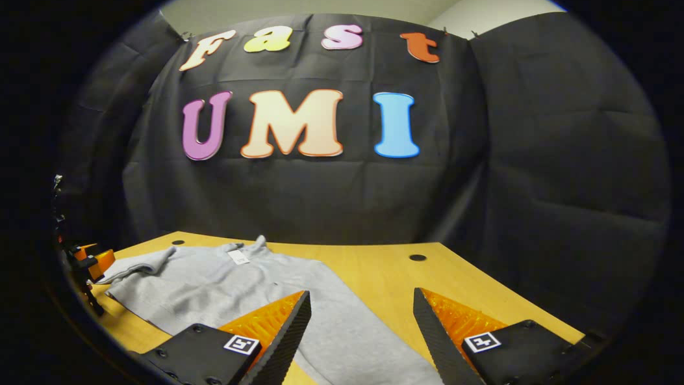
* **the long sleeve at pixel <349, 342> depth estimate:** 229 mm
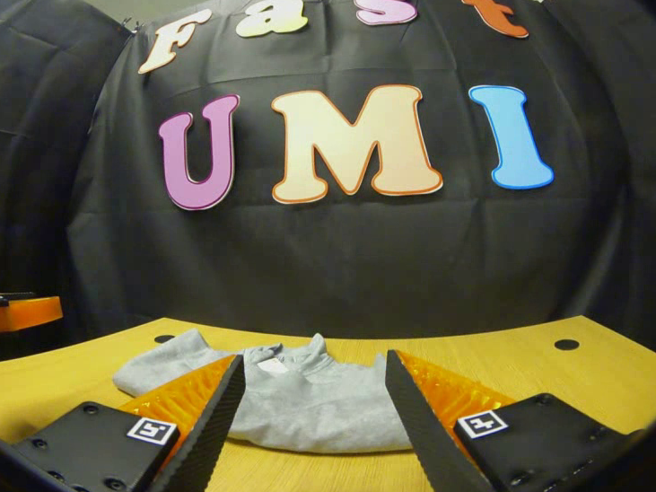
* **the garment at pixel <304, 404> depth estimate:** 342 mm
